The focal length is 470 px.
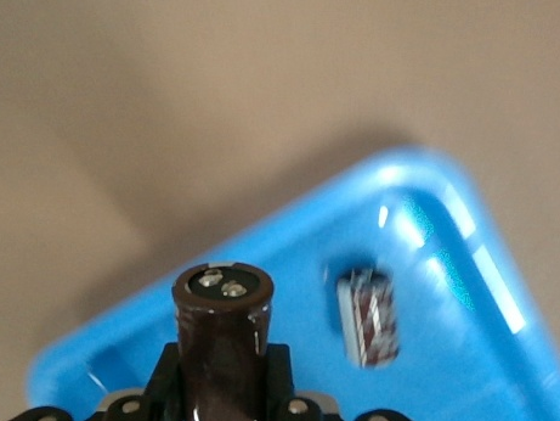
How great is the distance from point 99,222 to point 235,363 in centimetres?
15.6

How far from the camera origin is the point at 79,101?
9.34 inches

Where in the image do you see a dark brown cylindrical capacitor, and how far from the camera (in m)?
(222, 357), 0.131 m

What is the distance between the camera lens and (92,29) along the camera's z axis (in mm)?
228

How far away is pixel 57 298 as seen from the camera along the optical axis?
26.9cm

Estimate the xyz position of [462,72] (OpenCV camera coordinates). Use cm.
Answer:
(9.0, -6.9, 23.8)

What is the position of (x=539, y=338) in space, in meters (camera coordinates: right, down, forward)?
(0.135, 0.067, 0.251)

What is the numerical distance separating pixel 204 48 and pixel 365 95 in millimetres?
84

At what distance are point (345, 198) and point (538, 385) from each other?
0.154 meters

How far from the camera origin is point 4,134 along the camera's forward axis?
241mm

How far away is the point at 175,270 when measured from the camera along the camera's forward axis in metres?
0.265

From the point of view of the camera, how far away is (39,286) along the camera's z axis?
0.266 m

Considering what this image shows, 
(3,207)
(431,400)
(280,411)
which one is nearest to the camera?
(280,411)

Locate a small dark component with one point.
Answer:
(368,318)

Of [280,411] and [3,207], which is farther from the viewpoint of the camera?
[3,207]

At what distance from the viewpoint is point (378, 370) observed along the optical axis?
0.930ft

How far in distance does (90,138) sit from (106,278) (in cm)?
8.0

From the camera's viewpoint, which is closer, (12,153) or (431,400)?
(12,153)

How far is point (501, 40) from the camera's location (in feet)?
0.768
